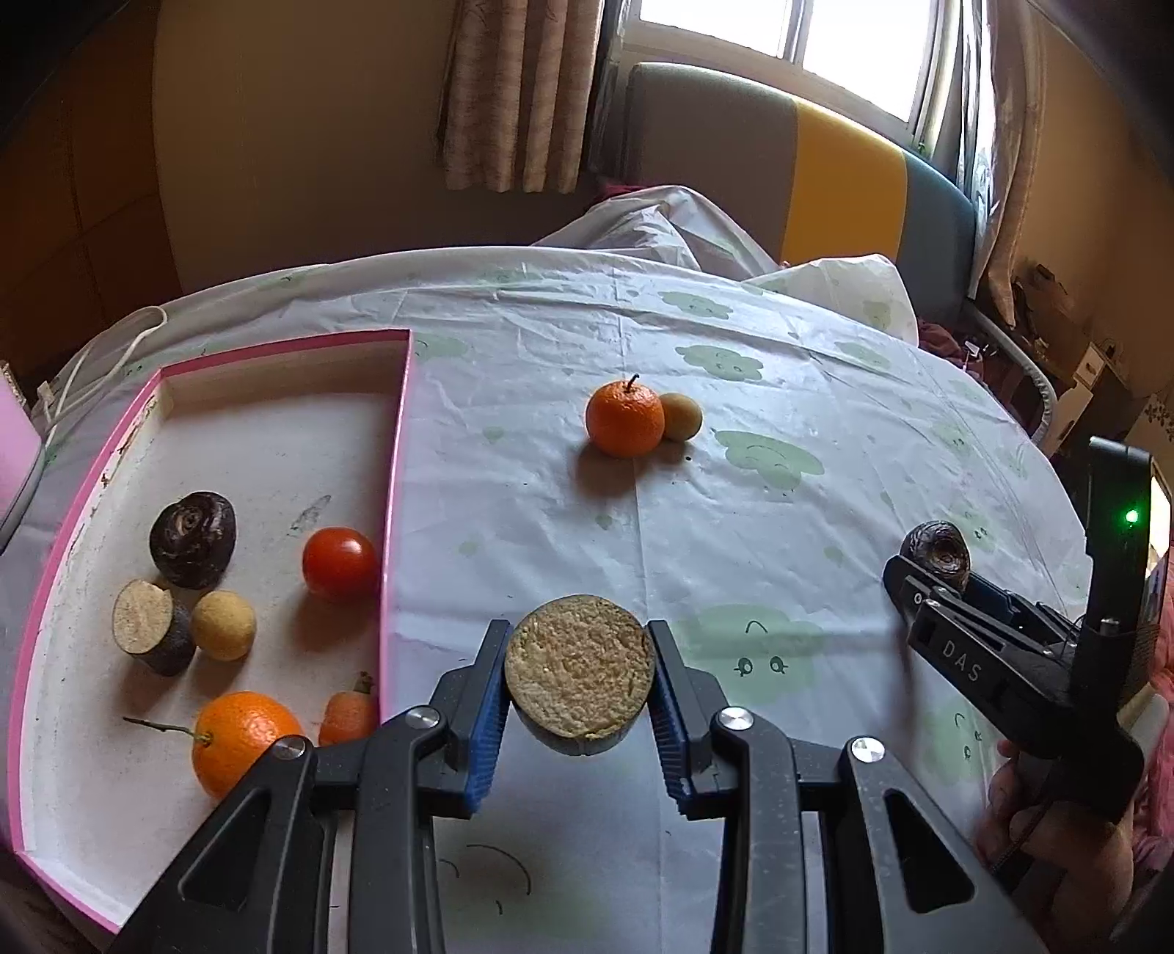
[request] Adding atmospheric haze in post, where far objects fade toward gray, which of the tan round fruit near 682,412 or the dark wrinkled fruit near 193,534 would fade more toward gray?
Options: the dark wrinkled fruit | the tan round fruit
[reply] the tan round fruit
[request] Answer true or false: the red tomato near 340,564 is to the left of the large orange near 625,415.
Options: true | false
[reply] true
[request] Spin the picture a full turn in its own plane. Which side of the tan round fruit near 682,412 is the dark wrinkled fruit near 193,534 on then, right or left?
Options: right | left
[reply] left
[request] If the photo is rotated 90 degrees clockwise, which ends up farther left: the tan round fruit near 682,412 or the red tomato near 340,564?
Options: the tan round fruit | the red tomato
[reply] the red tomato
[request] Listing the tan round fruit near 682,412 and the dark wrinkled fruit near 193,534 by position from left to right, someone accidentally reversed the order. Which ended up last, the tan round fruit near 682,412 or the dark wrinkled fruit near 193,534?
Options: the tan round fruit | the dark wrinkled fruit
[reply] the dark wrinkled fruit
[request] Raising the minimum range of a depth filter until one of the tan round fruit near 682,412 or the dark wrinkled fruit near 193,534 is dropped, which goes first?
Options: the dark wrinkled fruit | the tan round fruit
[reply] the dark wrinkled fruit
